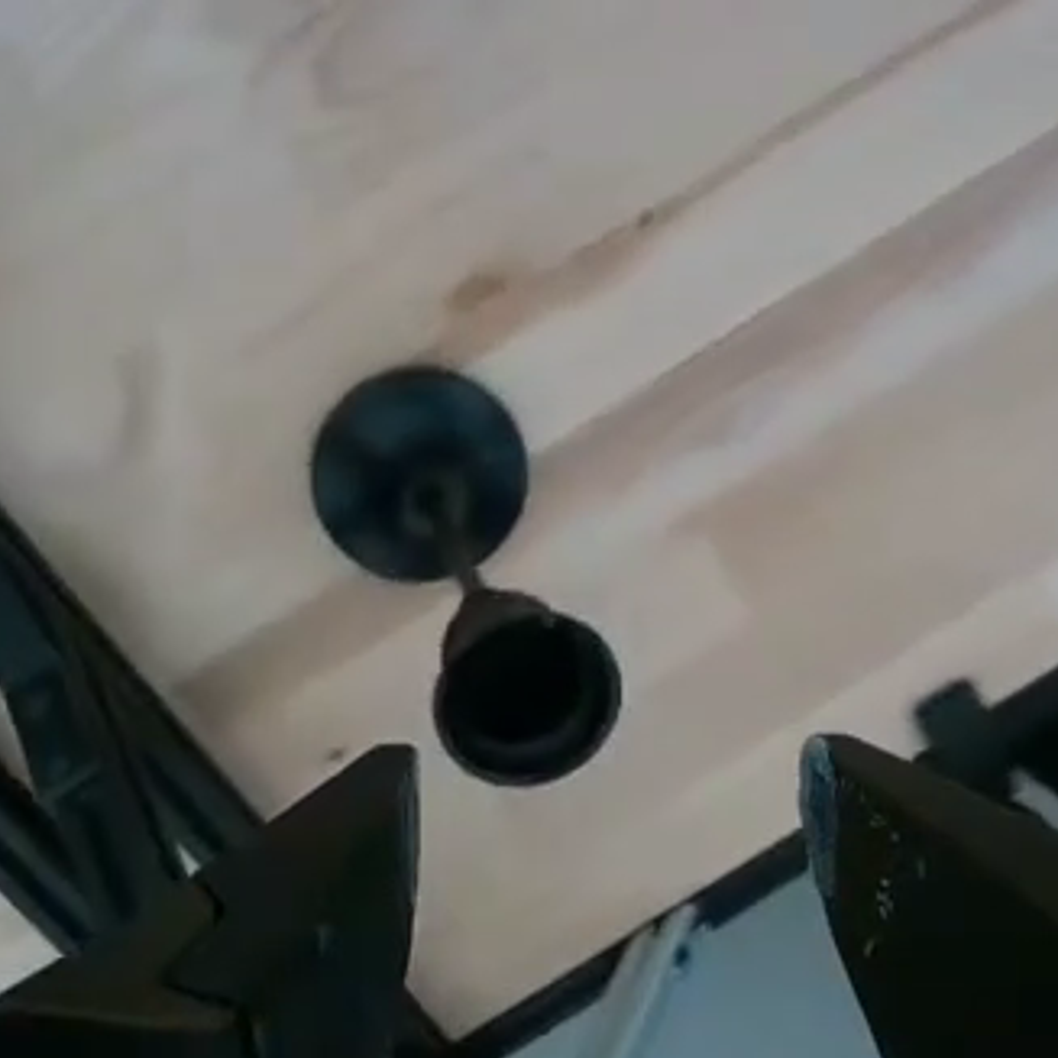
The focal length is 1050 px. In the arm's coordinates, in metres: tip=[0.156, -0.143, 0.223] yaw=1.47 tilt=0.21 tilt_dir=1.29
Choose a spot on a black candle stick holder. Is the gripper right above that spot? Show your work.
Black candle stick holder: pixel (422, 451)
Going straight down, the gripper lands at: (385, 378)
Gap right in the image: about 0.010 m
Gap up in the image: about -0.023 m
Image right, in the arm's axes = (cos(yaw), sin(yaw)) = (cos(1.47), sin(1.47)) = (0.101, 0.995)
Image up, in the arm's axes = (-sin(yaw), cos(yaw)) = (-0.995, 0.101)
Move = gap right * image right + gap up * image up = 0.010 * (0.101, 0.995) + (-0.023) * (-0.995, 0.101) = (0.024, 0.008) m
Goal = tip + move = (0.156, -0.143) + (0.024, 0.008) = (0.180, -0.135) m
Distance to move = sqrt(0.024^2 + 0.008^2) = 0.025 m
Lined up (within 0.02 m)? 0.025 >= 0.02, so no
